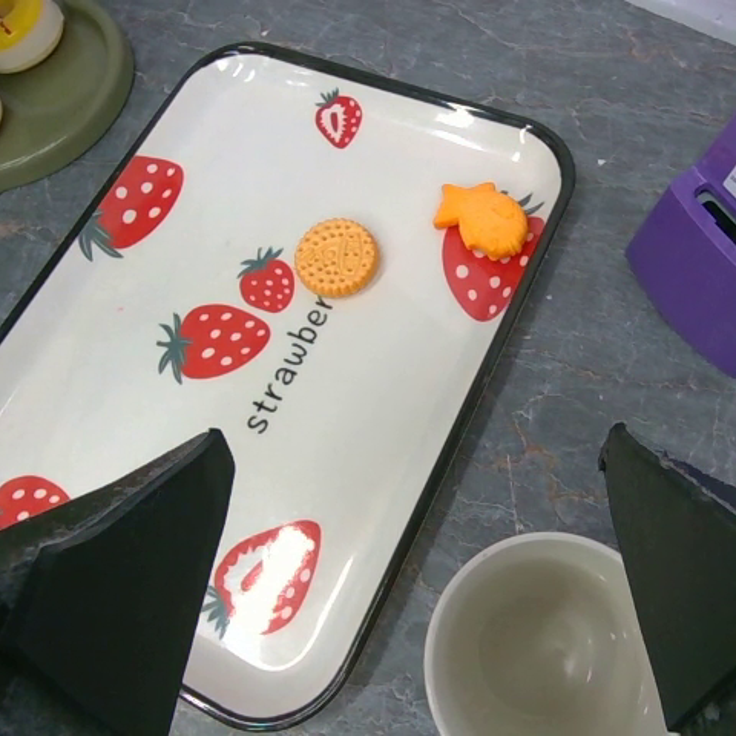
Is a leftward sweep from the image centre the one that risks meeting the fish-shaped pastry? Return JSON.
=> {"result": "no"}
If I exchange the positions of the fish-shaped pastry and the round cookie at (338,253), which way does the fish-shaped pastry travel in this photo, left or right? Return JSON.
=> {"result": "left"}
